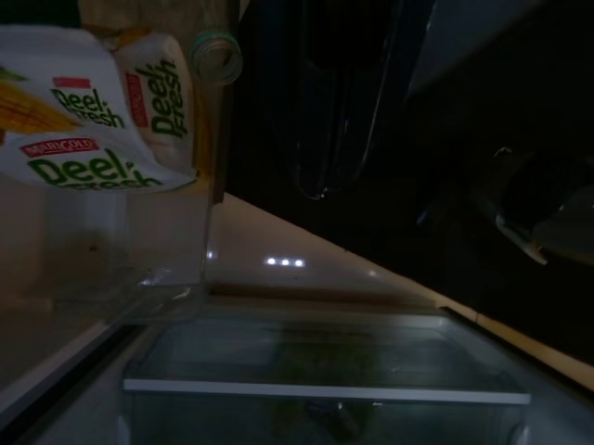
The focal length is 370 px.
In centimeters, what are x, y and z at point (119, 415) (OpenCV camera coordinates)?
(-21.4, 22.4, 43.1)

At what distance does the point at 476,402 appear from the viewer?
468 mm

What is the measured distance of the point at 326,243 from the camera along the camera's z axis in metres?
0.717

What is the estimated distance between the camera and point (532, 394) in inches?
17.42

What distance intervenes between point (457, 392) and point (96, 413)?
1.408 feet

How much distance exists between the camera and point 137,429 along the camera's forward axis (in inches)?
17.78

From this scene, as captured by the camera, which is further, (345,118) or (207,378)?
(207,378)

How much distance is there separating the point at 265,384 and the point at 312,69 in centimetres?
48.5

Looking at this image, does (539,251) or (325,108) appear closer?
(325,108)

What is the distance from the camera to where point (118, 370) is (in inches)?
16.66

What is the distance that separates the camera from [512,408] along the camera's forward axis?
1.499ft

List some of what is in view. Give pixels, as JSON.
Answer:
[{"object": "crisper drawer", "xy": [325, 371]}]

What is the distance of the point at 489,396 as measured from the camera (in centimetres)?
46.1

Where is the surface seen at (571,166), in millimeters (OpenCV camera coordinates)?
(262, -60, 346)

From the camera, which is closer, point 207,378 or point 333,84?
point 333,84

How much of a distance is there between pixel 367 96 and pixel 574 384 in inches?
19.66

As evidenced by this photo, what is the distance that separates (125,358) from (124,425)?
3.18 inches

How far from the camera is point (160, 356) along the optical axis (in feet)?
1.681
